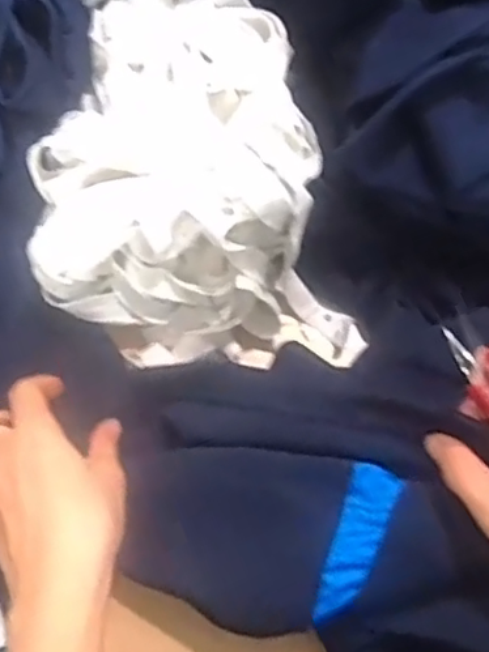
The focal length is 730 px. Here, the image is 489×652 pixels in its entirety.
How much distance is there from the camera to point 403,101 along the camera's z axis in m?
0.409

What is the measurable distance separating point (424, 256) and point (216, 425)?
0.171 meters

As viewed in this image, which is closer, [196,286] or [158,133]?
[158,133]

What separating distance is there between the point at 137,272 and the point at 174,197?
0.211 feet

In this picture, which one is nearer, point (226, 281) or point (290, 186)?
point (290, 186)

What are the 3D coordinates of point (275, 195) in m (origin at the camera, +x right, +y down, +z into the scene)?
(0.018, -0.076, 0.419)

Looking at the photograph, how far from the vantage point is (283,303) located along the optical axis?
511 mm

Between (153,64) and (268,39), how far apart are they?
8.0 centimetres

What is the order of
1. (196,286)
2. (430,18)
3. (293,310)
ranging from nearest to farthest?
(430,18), (196,286), (293,310)

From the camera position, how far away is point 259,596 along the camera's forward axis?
42.5 cm

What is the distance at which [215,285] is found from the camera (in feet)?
1.530

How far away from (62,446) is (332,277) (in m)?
0.212

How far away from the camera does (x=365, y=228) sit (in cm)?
49.0

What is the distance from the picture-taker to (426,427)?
0.418 m

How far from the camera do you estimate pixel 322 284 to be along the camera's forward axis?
1.689ft

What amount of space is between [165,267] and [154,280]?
0.035 ft

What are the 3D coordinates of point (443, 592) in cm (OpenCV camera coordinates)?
(9.9, 13.1, 41.0)

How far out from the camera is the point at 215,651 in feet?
1.548

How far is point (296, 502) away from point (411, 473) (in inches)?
2.49

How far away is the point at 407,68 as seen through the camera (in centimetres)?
40.3

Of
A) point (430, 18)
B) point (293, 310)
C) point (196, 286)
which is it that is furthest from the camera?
point (293, 310)

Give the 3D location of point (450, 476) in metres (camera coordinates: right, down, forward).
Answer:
(0.102, 0.072, 0.396)
